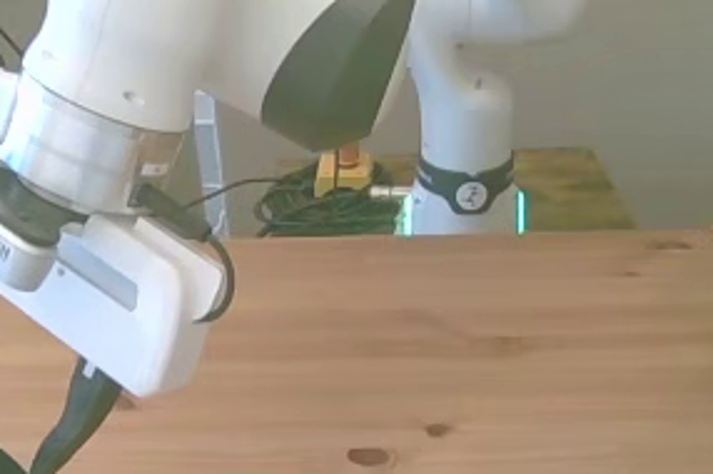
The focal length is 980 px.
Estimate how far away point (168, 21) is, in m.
0.44
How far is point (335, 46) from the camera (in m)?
0.51
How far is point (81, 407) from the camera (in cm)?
52.4
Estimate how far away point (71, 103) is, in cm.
45.5
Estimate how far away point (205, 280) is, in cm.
47.8
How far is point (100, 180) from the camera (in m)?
0.47
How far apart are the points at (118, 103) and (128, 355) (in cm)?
12.4
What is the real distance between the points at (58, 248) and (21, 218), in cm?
2.9
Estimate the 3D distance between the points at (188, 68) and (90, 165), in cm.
6.6
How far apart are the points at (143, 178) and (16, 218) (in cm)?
8.1
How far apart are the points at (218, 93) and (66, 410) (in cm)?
19.2
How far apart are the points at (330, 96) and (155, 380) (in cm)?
17.3
